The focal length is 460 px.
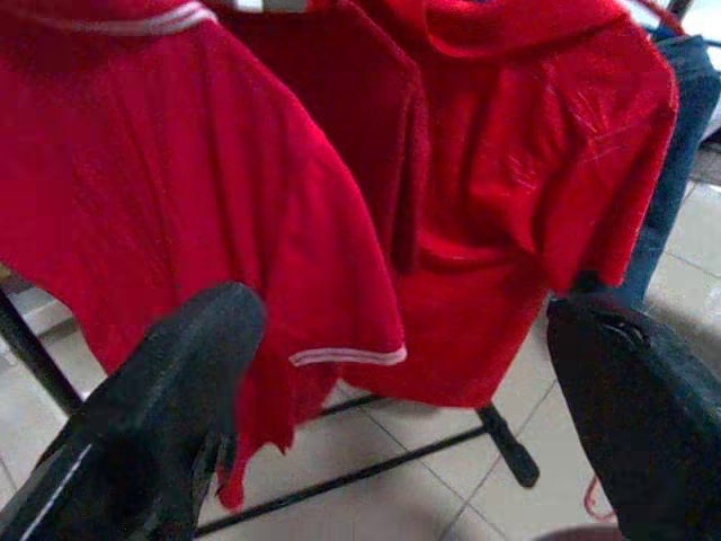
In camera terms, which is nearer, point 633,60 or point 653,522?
point 653,522

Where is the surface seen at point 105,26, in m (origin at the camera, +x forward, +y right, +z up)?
(0.251, -0.146, 0.136)

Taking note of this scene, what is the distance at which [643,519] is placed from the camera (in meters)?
0.07

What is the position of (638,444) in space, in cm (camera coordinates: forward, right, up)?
(7.1, 4.1, -2.6)

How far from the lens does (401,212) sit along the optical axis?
31.4cm

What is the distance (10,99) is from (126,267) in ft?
0.45

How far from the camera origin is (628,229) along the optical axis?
0.43 m

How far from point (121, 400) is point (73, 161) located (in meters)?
0.33

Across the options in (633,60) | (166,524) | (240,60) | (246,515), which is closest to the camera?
(166,524)

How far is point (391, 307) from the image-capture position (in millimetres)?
297

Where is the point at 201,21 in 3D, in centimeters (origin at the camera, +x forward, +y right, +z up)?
(23.7, -8.7, 13.0)

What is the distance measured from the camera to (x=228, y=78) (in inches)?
9.63

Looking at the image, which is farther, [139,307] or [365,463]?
[365,463]

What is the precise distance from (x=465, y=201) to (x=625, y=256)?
0.533 feet

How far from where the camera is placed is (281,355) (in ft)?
1.12

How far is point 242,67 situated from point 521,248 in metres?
0.35

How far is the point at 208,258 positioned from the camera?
31.0 centimetres

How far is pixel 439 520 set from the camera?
0.84 meters

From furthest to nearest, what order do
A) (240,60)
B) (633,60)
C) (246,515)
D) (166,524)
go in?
(246,515)
(633,60)
(240,60)
(166,524)

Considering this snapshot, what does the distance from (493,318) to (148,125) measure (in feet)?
1.56

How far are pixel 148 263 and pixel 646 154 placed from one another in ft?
1.39

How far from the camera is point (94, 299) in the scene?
16.38 inches

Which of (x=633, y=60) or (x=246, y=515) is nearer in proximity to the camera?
(x=633, y=60)
